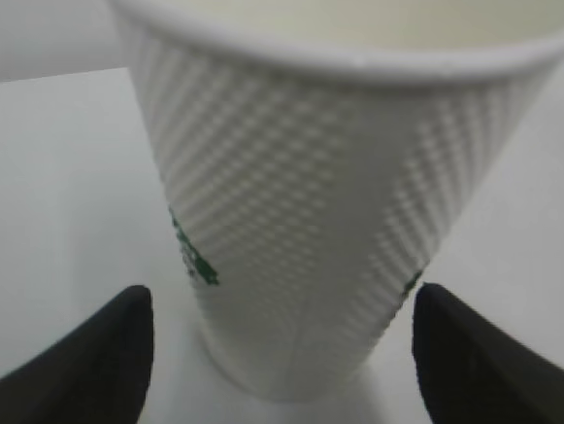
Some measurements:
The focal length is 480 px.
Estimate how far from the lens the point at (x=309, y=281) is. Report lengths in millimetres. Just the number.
89
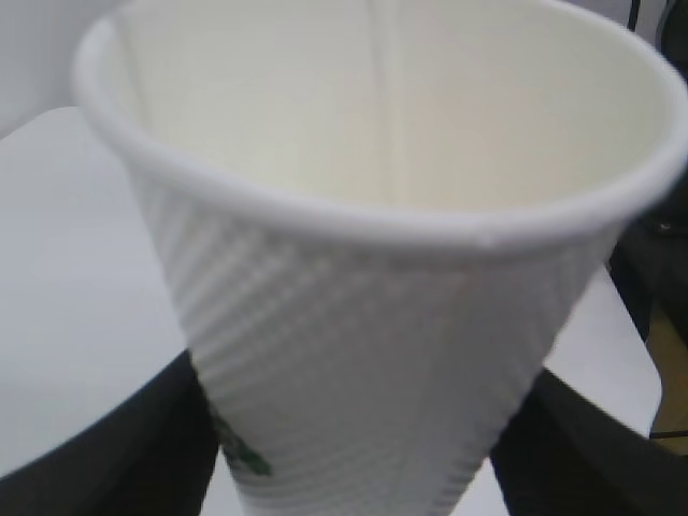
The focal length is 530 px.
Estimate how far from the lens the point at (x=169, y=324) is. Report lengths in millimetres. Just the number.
330
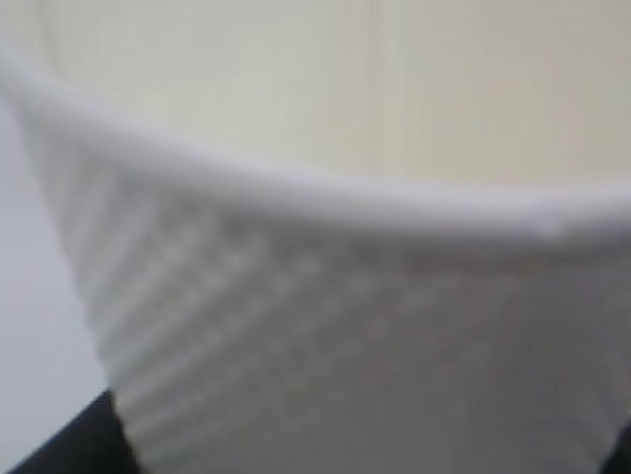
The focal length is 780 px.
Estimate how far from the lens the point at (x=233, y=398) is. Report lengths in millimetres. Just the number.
67
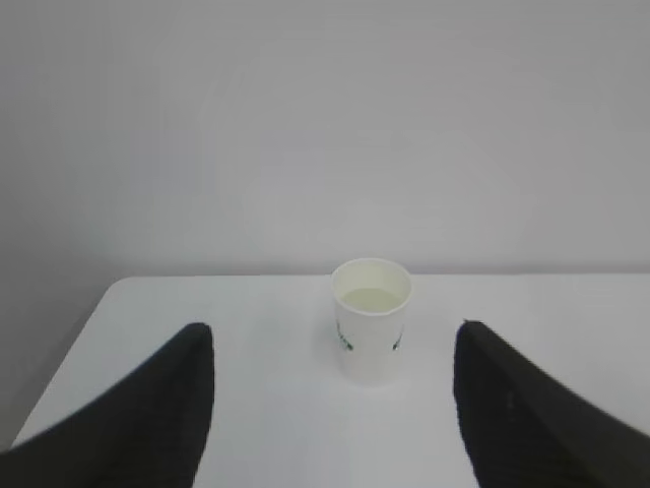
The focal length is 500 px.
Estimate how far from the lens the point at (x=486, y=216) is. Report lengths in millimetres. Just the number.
636
